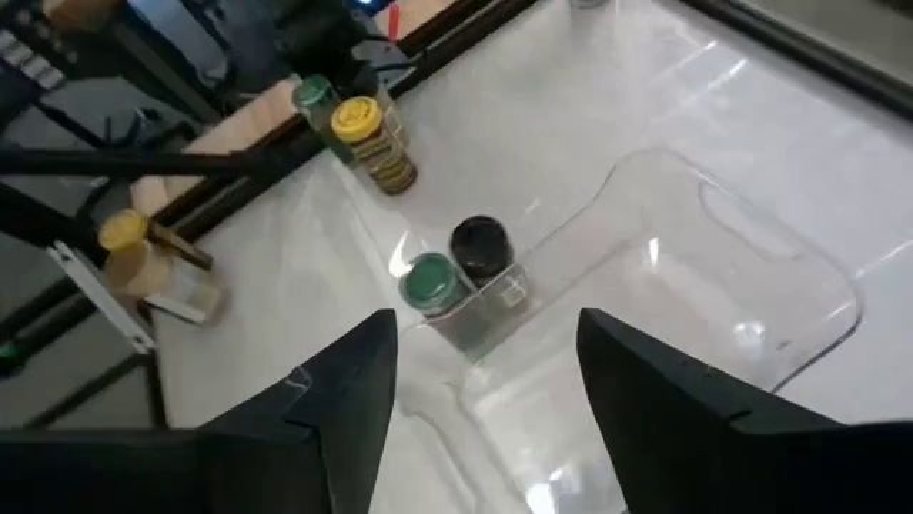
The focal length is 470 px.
Tell me how long the yellow-lidded jar located at <360, 127> is, end to end. (Unit: m) Return JSON.
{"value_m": 0.110}
Does the yellow-lidded jar located at <360, 127> fit in 0.1m of space side to side? Return JSON.
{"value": true}
Can you tell how far the yellow-lidded jar located at <360, 127> is from the camera? (Unit: m) Return JSON.
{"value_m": 0.435}
